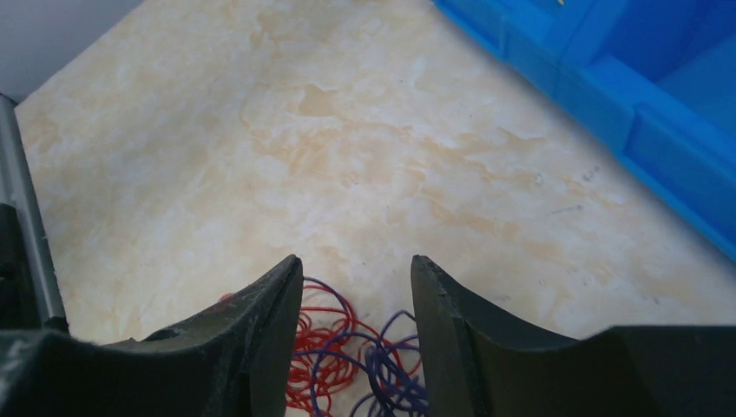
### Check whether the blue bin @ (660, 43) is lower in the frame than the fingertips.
No

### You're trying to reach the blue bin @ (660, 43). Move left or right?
Right

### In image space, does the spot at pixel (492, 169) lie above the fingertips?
Yes

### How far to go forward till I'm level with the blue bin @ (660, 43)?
Around 9.1 centimeters

